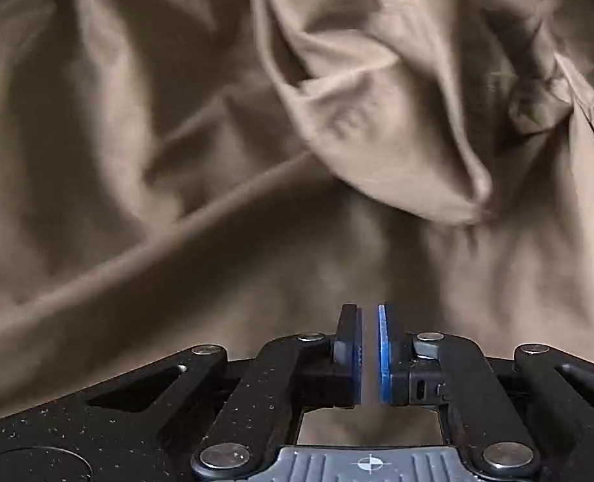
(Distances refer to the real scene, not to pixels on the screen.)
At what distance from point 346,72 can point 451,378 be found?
0.600 feet

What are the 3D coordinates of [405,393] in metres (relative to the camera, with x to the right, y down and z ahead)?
(0.023, 0.033, 0.098)

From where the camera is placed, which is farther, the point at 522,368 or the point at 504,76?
the point at 504,76

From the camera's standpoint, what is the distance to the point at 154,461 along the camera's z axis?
0.203 feet

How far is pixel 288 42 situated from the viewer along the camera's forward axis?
240mm

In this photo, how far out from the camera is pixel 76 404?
0.074 meters

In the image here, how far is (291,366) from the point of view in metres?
0.090

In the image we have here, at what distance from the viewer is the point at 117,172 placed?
20.5 centimetres

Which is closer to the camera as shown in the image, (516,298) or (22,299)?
(22,299)

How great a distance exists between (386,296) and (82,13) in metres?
0.216

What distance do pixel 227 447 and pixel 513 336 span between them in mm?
243

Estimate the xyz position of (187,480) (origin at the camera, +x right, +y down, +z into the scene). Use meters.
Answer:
(-0.017, 0.036, 0.064)

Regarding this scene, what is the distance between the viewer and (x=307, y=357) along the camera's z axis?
101 mm

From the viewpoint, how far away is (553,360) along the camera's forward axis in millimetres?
83

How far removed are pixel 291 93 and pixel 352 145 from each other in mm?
41

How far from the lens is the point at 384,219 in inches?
9.73

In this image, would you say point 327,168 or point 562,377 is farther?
point 327,168

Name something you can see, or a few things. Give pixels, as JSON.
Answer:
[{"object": "brown hooded jacket", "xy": [154, 125]}]
